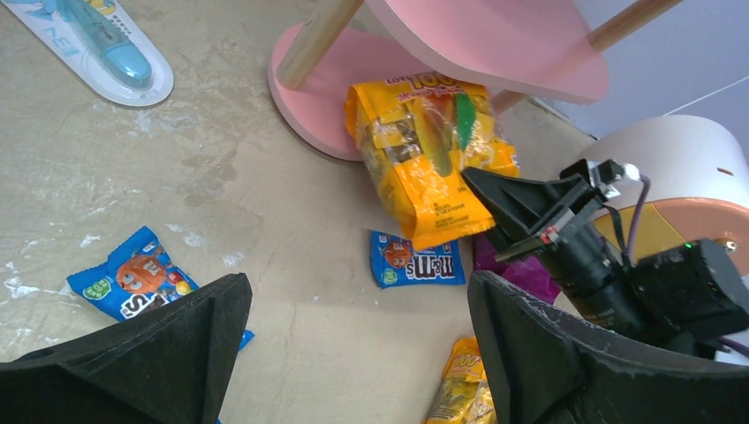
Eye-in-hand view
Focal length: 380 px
The lateral offset of the blue packet located at [404, 267] from the gripper fingertips is 3.5 cm right.
The forward distance from the fingertips along the gripper's axis to the blue packet located at [404, 267] is 16.3 cm.
